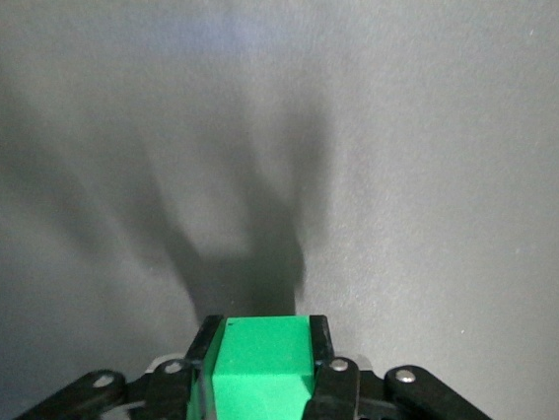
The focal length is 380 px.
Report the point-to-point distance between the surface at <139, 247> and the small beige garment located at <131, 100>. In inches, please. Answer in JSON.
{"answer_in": null}
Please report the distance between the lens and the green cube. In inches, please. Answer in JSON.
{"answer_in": 4.8}
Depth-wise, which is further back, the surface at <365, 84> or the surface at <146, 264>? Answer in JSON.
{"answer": "surface at <146, 264>"}
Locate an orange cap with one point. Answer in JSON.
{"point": null}
